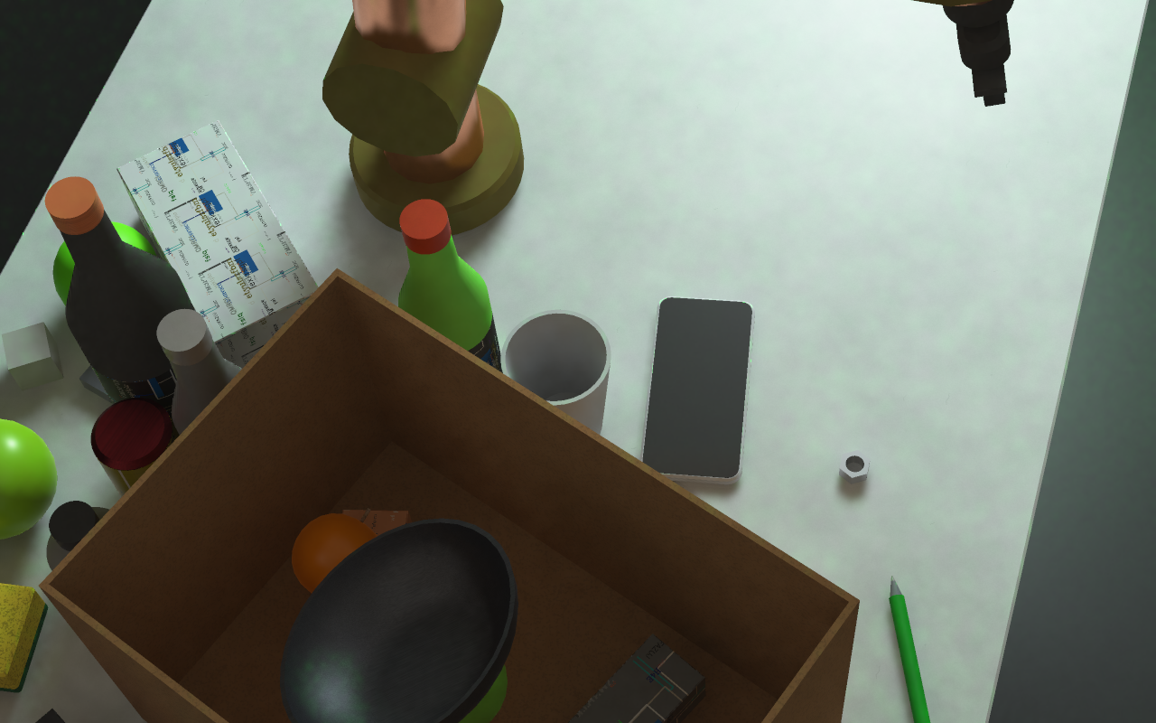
The cup at (562, 362) has a depth from the camera of 1.3 m.
Relative to the camera, the spot at pixel (892, 348) sits at a depth of 1.4 m.
Going straight from the bowl at (404, 629) to the phone at (698, 389) covers 0.3 m.
